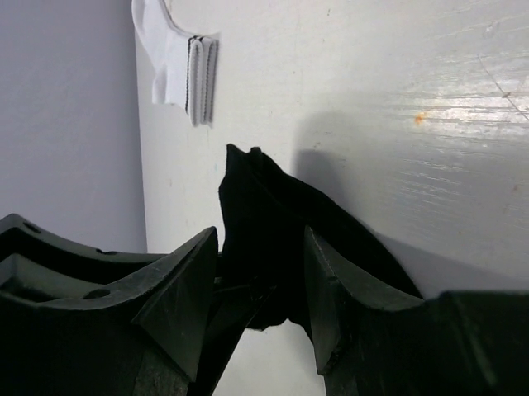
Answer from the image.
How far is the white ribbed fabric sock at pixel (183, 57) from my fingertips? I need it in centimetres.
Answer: 25.1 cm
